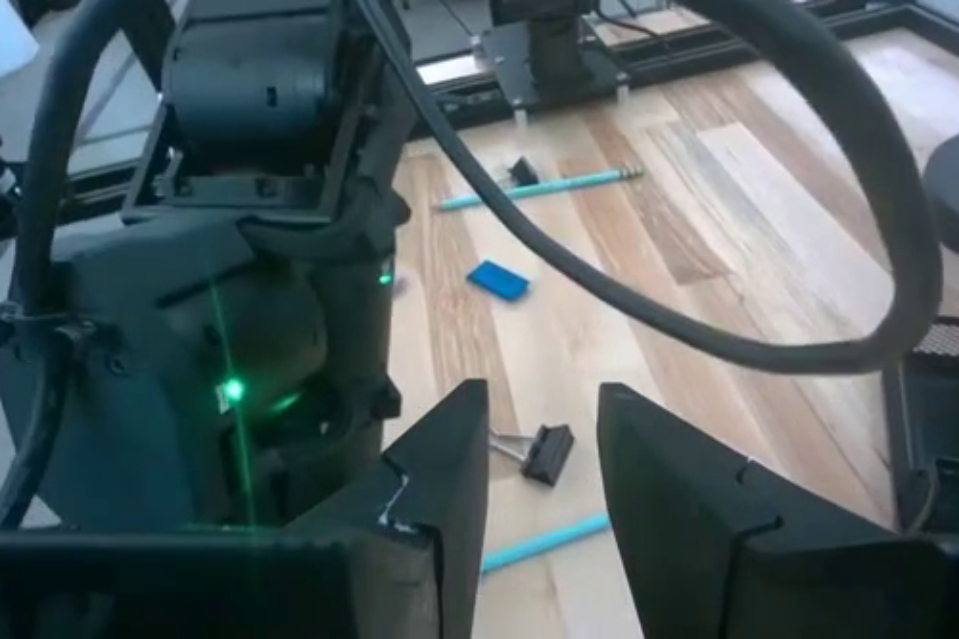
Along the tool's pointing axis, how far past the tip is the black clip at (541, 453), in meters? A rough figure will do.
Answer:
0.20 meters
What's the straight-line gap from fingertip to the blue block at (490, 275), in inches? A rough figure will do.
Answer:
14 inches
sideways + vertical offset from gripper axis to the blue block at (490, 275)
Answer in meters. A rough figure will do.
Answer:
0.01 meters left, 0.09 meters down
